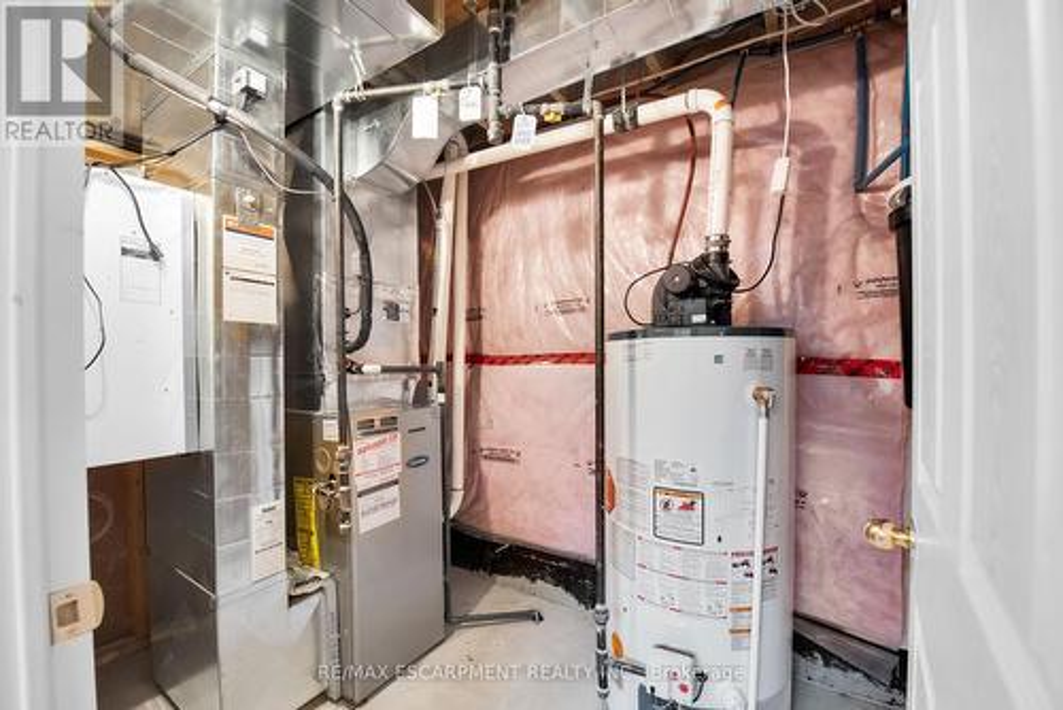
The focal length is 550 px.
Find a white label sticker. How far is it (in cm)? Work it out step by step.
Location: (247, 273)
Opposite edges: (245, 226), (251, 322)
Size in the image = √((251 − 245)² + (322 − 226)²) = 96 px
Physical size ≈ 25.0 cm
Distance from the camera = focal length × physical size / size in the image = 550 × 25.0 / 96 = 143.2 cm
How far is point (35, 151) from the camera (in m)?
0.622
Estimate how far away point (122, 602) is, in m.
1.813
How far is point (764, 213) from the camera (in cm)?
168.6
